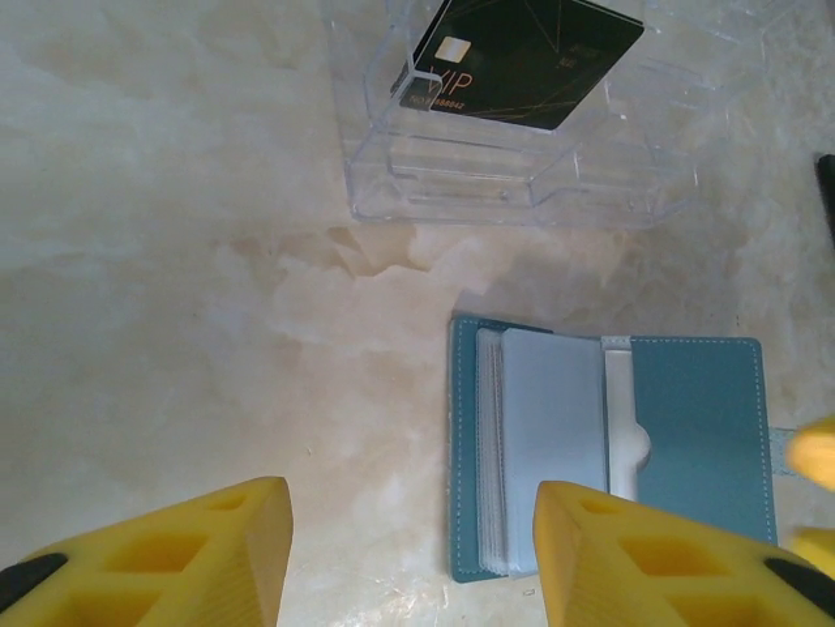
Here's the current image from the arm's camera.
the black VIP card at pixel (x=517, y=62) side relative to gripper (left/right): right
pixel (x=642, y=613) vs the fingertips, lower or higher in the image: lower
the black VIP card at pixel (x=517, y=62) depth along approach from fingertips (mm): 140
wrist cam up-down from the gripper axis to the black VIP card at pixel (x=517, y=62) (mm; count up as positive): +74
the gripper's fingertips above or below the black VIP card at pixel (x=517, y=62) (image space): below
